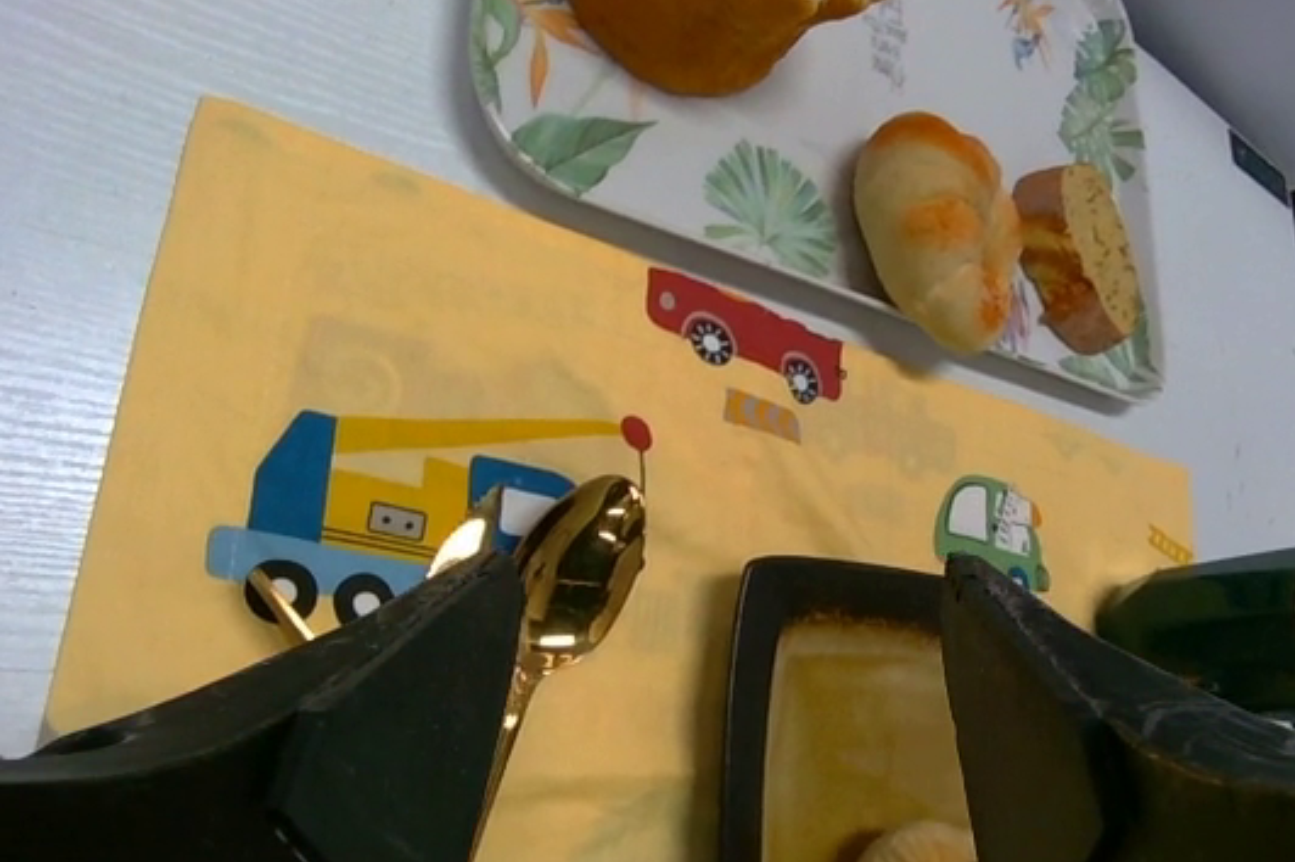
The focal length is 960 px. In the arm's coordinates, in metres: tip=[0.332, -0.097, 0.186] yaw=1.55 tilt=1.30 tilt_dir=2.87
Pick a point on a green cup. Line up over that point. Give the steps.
Green cup: at (1242, 636)
Spot straight below the gripper: (355, 666)
Gap right in the picture ≈ 0.371 m
Gap up in the picture ≈ 0.035 m
Picture right, in the arm's axes = (cos(yaw), sin(yaw)) = (cos(1.55), sin(1.55)) = (0.021, 1.000)
Picture up, in the arm's axes = (-sin(yaw), cos(yaw)) = (-1.000, 0.021)
Move = gap right × picture right + gap up × picture up = 0.371 × (0.021, 1.000) + 0.035 × (-1.000, 0.021) = (-0.027, 0.372) m
Goal = tip + move = (0.332, -0.097) + (-0.027, 0.372) = (0.305, 0.275) m
Distance to move = √((-0.027)² + 0.372²) = 0.373 m
Lined up before the move (within 0.02 m)? 0.373 ≥ 0.02, so no
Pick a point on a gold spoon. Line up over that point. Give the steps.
Gold spoon: at (575, 568)
Spot straight below the gripper: (355, 666)
Gap right in the picture ≈ 0.052 m
Gap up in the picture ≈ 0.031 m
Picture right, in the arm's axes = (cos(yaw), sin(yaw)) = (cos(1.55), sin(1.55)) = (0.021, 1.000)
Picture up, in the arm's axes = (-sin(yaw), cos(yaw)) = (-1.000, 0.021)
Move = gap right × picture right + gap up × picture up = 0.052 × (0.021, 1.000) + 0.031 × (-1.000, 0.021) = (-0.030, 0.053) m
Goal = tip + move = (0.332, -0.097) + (-0.030, 0.053) = (0.302, -0.044) m
Distance to move = √((-0.030)² + 0.053²) = 0.061 m
Lined up before the move (within 0.02 m)? 0.061 ≥ 0.02, so no
